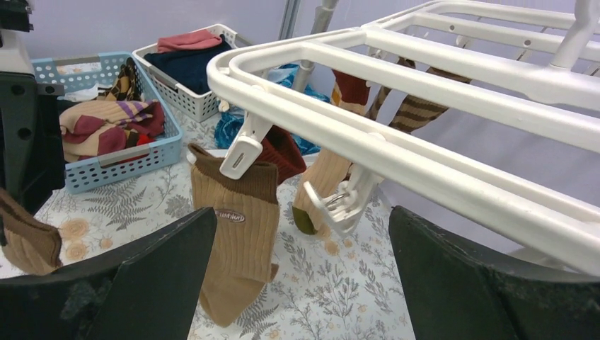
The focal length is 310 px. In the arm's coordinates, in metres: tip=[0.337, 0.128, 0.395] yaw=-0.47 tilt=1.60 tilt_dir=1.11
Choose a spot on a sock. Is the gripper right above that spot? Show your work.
Sock: at (32, 249)
Spot straight below the gripper: below the picture
Gap right in the picture ≈ -0.157 m
Gap up in the picture ≈ 0.010 m
Picture right, in the arm's axes = (cos(yaw), sin(yaw)) = (cos(-0.47), sin(-0.47)) = (0.892, -0.453)
Picture up, in the arm's axes = (-sin(yaw), cos(yaw)) = (0.453, 0.892)
Move = gap right × picture right + gap up × picture up = -0.157 × (0.892, -0.453) + 0.010 × (0.453, 0.892) = (-0.136, 0.080) m
Goal = tip + move = (0.337, 0.128) + (-0.136, 0.080) = (0.201, 0.208) m
Distance to move = √((-0.136)² + 0.080²) = 0.158 m
Lined up (within 0.02 m)? 0.158 ≥ 0.02, so no
